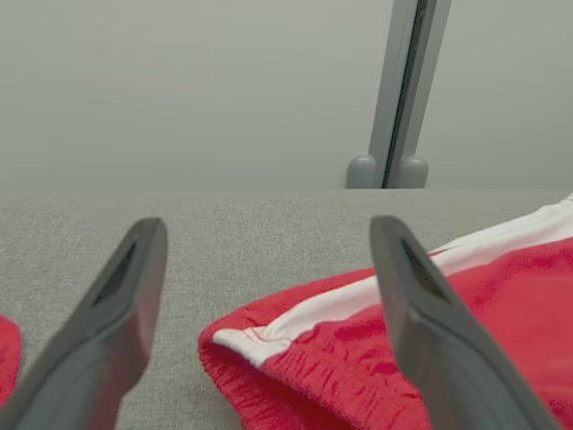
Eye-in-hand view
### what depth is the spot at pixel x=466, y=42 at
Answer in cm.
63.7

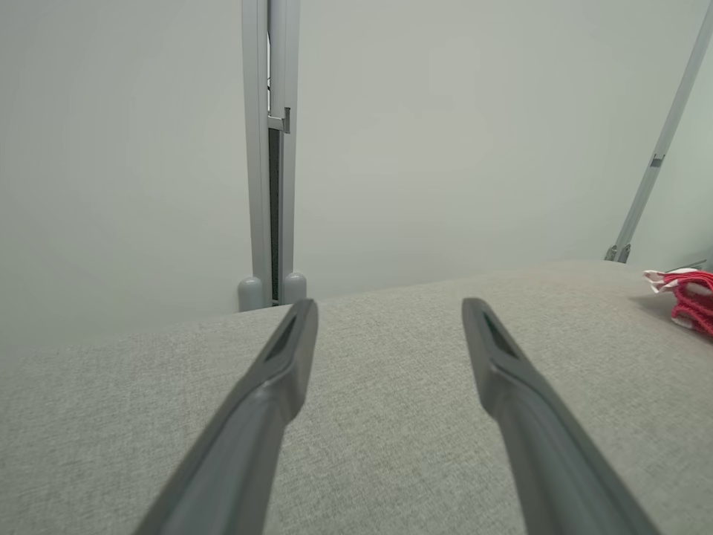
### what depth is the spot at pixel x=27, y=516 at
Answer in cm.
14.7

